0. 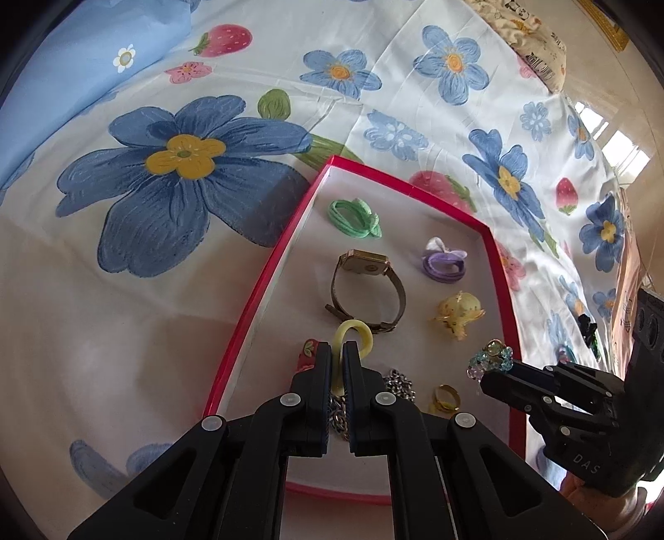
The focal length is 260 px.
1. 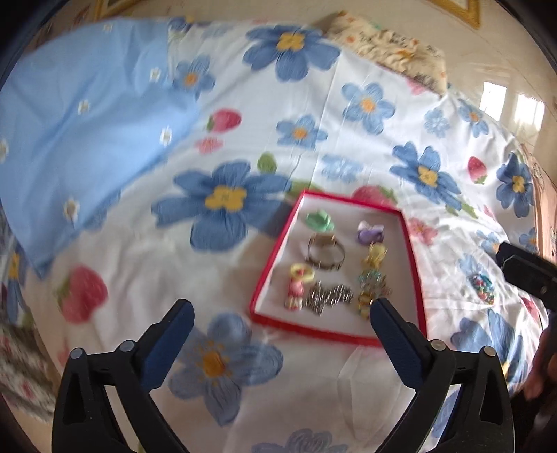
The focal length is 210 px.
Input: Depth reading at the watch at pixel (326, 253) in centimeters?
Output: 34.6 centimetres.
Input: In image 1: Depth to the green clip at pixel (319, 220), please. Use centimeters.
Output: 40.4 centimetres.
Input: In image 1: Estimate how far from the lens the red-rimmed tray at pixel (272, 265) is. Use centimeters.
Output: 29.9 centimetres.
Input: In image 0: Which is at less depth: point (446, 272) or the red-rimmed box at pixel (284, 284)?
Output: The red-rimmed box at pixel (284, 284).
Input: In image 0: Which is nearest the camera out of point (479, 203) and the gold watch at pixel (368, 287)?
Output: The gold watch at pixel (368, 287).
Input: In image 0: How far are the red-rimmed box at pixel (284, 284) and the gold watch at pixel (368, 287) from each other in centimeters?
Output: 6.5 centimetres.
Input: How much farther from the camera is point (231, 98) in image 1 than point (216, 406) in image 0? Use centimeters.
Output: 46.9 centimetres.
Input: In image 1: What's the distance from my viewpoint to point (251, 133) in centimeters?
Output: 59.4 centimetres.
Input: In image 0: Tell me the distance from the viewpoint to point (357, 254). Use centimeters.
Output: 18.6 centimetres.
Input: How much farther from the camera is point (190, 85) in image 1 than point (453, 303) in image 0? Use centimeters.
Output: 36.9 centimetres.
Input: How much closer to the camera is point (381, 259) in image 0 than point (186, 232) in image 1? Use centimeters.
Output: 15.4 centimetres.
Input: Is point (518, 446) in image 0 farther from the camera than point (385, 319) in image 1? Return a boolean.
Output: True
